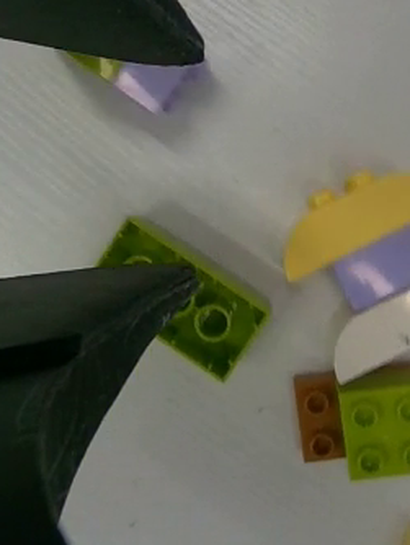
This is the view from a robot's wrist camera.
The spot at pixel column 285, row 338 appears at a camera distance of 25 cm.
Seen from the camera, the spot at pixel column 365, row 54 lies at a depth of 23 cm.
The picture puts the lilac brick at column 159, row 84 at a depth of 21 cm.
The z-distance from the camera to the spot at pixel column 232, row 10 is 24 cm.
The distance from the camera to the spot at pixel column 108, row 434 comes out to 27 cm.
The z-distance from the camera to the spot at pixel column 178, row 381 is 26 cm.
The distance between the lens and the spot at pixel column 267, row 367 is 26 cm.
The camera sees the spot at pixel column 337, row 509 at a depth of 26 cm.
